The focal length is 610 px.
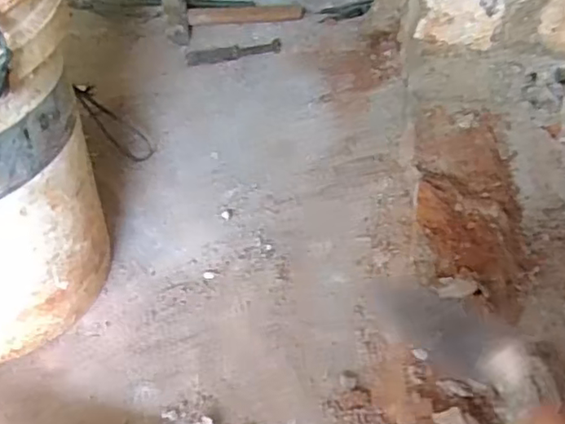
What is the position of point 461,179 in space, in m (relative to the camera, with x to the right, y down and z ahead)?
(0.228, -0.041, 0.785)

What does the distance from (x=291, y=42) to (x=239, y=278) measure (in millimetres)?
499

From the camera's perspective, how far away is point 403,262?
2.303ft

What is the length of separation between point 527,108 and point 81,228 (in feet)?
2.19

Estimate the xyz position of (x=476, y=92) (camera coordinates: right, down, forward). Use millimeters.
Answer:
(291, -179, 923)

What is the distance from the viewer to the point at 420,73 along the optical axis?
0.94 m

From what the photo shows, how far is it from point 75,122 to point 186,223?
0.23m

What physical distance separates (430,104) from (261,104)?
0.842ft

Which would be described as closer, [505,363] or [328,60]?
[505,363]

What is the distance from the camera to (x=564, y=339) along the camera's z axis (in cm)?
65.0

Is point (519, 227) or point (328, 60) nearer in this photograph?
point (519, 227)

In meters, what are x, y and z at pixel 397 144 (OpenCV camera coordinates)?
(0.162, -0.095, 0.868)

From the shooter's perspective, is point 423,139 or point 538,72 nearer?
point 423,139

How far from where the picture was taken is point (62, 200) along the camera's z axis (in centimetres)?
58.7

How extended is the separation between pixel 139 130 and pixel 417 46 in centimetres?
45.7

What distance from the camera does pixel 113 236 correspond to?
2.537ft

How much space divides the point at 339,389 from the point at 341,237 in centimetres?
21.0

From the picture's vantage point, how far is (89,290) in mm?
685

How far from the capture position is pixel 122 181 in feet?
2.77

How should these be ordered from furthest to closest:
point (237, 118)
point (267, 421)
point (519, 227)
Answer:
point (237, 118)
point (519, 227)
point (267, 421)

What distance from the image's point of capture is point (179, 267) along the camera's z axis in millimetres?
735

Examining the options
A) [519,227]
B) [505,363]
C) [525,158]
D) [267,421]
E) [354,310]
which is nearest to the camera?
[505,363]

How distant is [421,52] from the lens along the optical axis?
3.118ft
